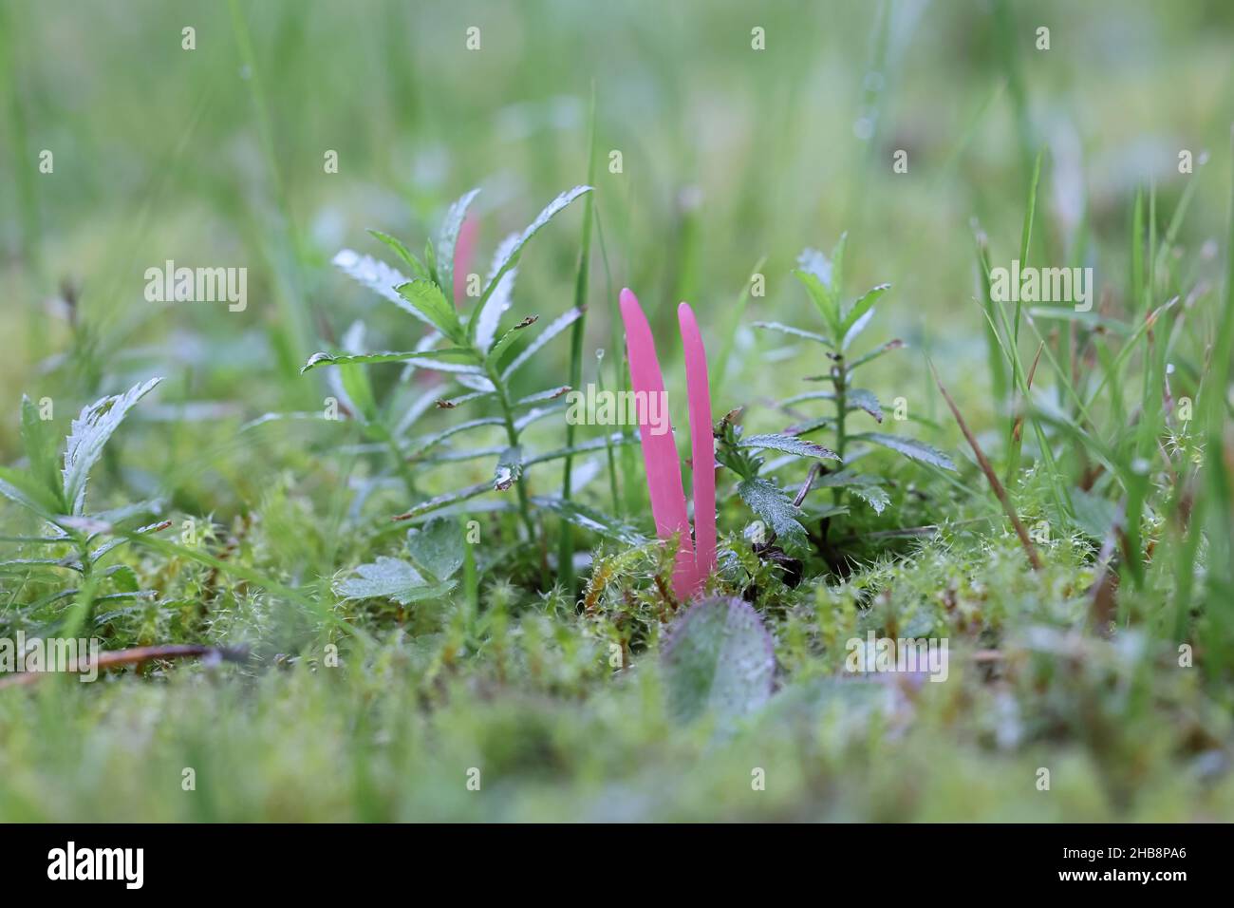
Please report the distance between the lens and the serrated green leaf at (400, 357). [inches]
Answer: 8.5 in
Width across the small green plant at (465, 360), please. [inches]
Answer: 2.0 in
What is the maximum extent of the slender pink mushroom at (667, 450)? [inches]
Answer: 1.9 in
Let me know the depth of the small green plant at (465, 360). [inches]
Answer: 9.1 in
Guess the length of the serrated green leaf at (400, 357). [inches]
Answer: 1.1 in
